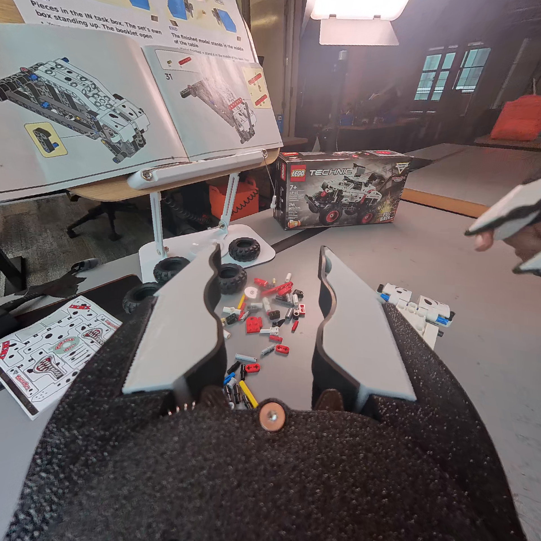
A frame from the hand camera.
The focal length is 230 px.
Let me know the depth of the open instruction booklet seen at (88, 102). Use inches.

about 8.6 in

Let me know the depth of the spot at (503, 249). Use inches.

about 17.4 in

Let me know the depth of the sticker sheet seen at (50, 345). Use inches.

about 10.2 in

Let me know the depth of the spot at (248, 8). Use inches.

about 131.4 in

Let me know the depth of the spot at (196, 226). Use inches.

about 79.4 in

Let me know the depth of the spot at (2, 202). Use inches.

about 7.8 in

